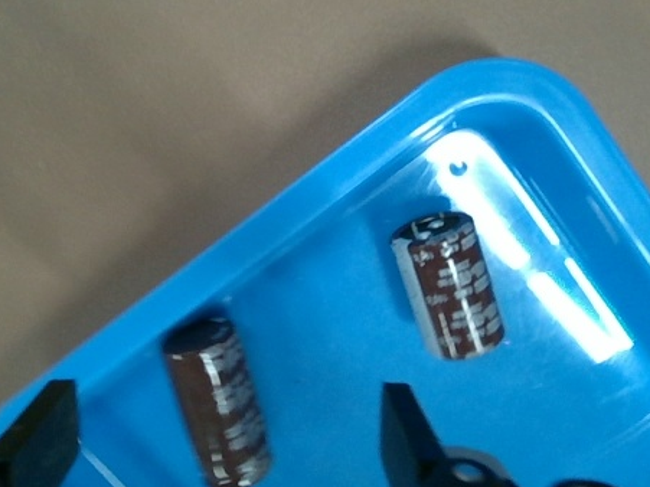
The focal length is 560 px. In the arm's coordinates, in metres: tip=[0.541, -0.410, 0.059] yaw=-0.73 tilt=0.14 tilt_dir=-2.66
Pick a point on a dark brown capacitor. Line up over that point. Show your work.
Dark brown capacitor: pixel (203, 353)
Going straight down, the gripper lands at: (243, 337)
Gap right in the picture ≈ -0.013 m
Gap up in the picture ≈ 0.000 m
Picture right, in the arm's axes = (cos(yaw), sin(yaw)) = (cos(-0.73), sin(-0.73)) = (0.745, -0.667)
Picture up, in the arm's axes = (-sin(yaw), cos(yaw)) = (0.667, 0.745)
Move = gap right × picture right + gap up × picture up = -0.013 × (0.745, -0.667) + 0.000 × (0.667, 0.745) = (-0.010, 0.009) m
New position = tip + move = (0.541, -0.410) + (-0.010, 0.009) = (0.531, -0.401) m
Length of the move = √((-0.010)² + 0.009²) = 0.013 m
Lined up before moving (within 0.02 m)? 0.013 < 0.02, so yes
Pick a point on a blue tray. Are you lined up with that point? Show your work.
Blue tray: pixel (597, 389)
Going straight down, the gripper lands at: (243, 337)
Gap right in the picture ≈ 0.142 m
Gap up in the picture ≈ -0.027 m
Picture right, in the arm's axes = (cos(yaw), sin(yaw)) = (cos(-0.73), sin(-0.73)) = (0.745, -0.667)
Picture up, in the arm's axes = (-sin(yaw), cos(yaw)) = (0.667, 0.745)
Move = gap right × picture right + gap up × picture up = 0.142 × (0.745, -0.667) + (-0.027) × (0.667, 0.745) = (0.088, -0.115) m
New position = tip + move = (0.541, -0.410) + (0.088, -0.115) = (0.629, -0.525) m
Length of the move = √(0.088² + (-0.115)²) = 0.145 m
Lined up (within 0.02 m)? 0.145 ≥ 0.02, so no
